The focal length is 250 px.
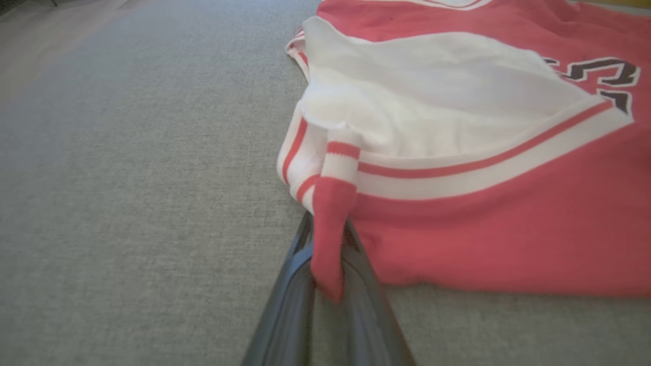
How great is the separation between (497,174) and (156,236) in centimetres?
14.2

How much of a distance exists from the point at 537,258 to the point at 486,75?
9.0cm

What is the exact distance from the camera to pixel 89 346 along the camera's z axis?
0.277 feet

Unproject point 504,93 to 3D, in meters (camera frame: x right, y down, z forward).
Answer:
(0.087, -0.049, 0.118)

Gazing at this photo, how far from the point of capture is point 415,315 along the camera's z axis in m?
0.09

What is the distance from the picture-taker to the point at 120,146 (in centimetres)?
13.2

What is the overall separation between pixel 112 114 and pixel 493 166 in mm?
209

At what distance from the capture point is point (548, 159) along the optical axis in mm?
97

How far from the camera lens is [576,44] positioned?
160 mm

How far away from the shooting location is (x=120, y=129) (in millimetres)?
140

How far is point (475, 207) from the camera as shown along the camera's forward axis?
9.5cm

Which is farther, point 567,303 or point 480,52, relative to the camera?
point 480,52

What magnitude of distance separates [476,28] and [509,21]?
1.11 inches

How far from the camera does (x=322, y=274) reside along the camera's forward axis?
7.3 cm

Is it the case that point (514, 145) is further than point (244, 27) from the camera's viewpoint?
No

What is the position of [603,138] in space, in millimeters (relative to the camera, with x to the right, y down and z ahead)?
(111, -22, 93)
